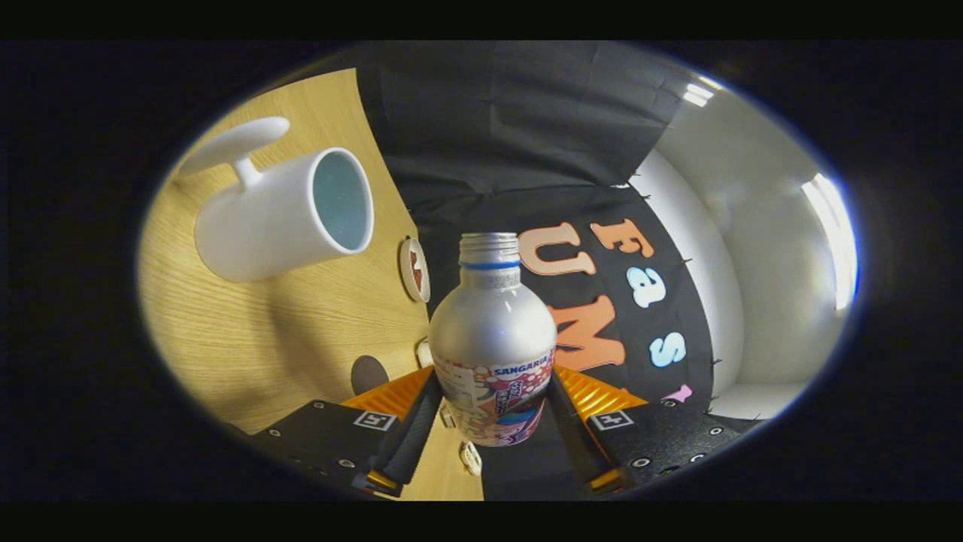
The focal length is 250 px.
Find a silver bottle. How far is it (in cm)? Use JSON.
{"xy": [493, 330], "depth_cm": 9.9}
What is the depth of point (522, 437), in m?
0.127
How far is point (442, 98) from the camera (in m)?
0.507
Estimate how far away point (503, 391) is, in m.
0.103
